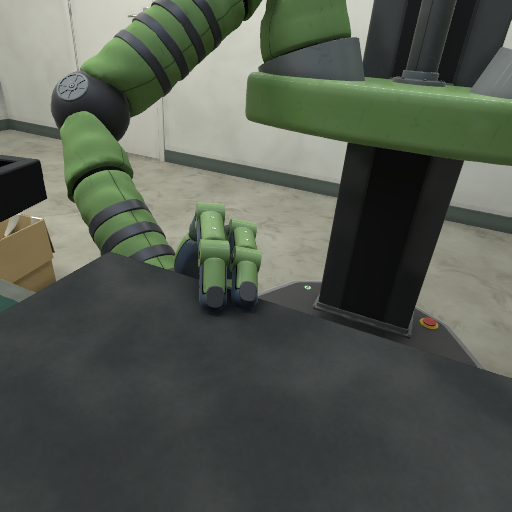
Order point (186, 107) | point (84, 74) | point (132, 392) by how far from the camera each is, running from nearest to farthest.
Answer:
point (132, 392)
point (84, 74)
point (186, 107)

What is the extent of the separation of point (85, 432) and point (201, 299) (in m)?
0.08

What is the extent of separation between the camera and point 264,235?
2.06 meters

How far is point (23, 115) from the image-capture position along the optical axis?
365.0 cm

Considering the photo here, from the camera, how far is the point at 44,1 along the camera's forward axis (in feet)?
9.96

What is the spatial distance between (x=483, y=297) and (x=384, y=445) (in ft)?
5.94

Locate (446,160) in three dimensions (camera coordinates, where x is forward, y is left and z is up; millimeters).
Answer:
(779, -389, 195)

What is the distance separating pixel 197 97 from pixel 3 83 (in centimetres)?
212.8

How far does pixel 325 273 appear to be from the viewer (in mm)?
1004

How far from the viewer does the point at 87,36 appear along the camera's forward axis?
118.45 inches

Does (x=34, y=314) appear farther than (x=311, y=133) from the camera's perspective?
No

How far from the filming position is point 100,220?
44.9 cm

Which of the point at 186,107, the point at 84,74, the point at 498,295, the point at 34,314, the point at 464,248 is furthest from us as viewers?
the point at 186,107

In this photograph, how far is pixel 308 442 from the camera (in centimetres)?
13.0

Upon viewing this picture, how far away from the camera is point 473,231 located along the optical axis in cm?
233.0

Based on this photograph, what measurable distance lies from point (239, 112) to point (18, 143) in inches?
80.75

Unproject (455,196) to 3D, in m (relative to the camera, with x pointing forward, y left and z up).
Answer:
(2.391, -1.251, 0.373)

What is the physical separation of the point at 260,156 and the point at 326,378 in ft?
9.11

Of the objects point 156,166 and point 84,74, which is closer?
point 84,74

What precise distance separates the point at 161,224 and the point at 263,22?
1.56m

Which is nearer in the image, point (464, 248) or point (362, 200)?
point (362, 200)

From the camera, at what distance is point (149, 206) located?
7.536 ft

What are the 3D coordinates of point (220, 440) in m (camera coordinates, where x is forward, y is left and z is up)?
(0.128, 0.012, -0.062)
